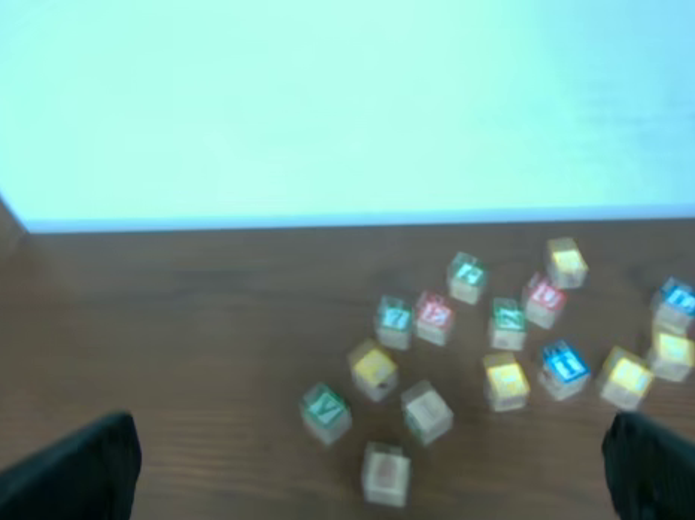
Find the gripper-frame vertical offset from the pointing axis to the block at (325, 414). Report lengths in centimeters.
Down: 23.0 centimeters.
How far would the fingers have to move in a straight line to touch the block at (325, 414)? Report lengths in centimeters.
About 34.5 centimeters.
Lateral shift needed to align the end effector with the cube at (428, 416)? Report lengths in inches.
Right: 2.1 inches.
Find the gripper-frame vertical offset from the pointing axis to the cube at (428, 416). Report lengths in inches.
Down: 8.9 inches.
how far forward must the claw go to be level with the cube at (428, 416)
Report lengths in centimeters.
About 24.8 centimeters.
